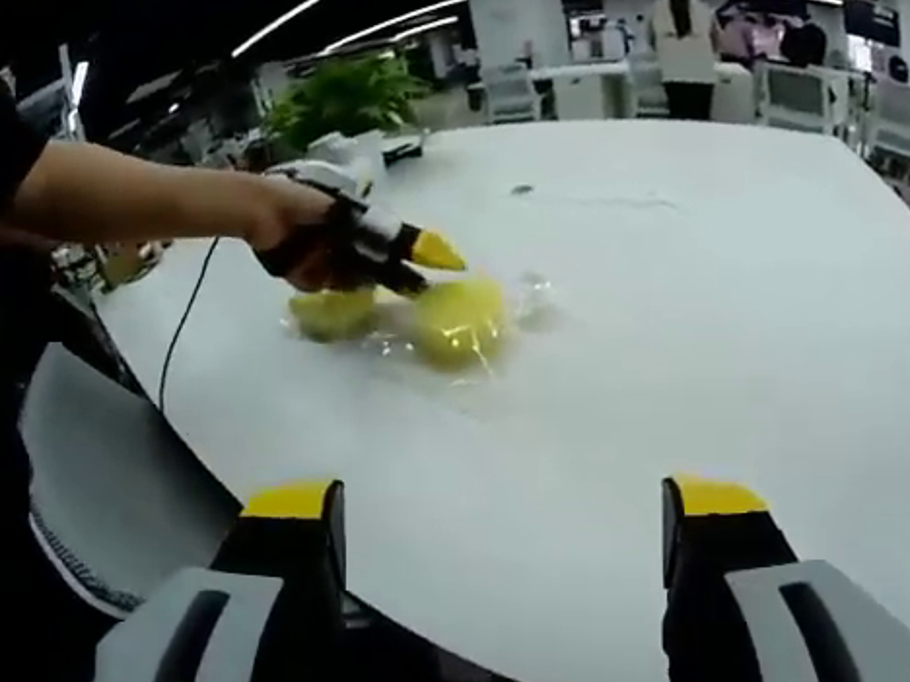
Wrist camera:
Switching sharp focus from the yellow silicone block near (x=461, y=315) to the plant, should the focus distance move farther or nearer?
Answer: Farther
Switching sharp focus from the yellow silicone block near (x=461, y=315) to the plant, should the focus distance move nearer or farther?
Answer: Farther
